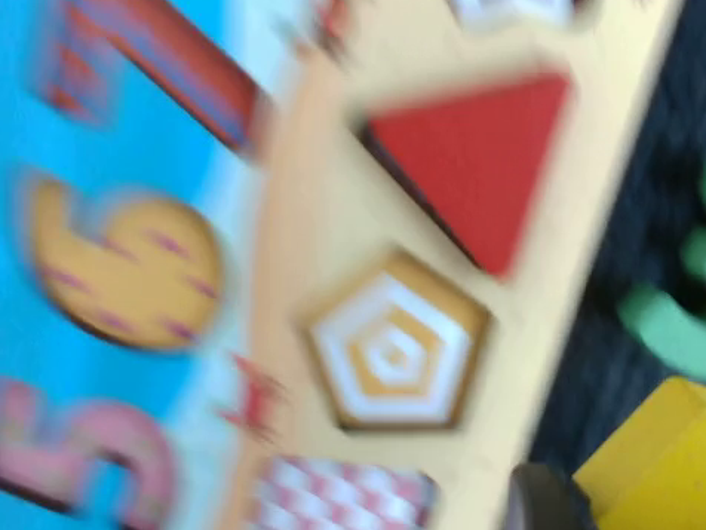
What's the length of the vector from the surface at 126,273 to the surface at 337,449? 5.0 cm
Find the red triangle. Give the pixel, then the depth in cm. 481,152, 15.4 cm
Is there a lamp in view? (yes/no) no
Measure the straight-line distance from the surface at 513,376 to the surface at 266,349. 4.6 cm
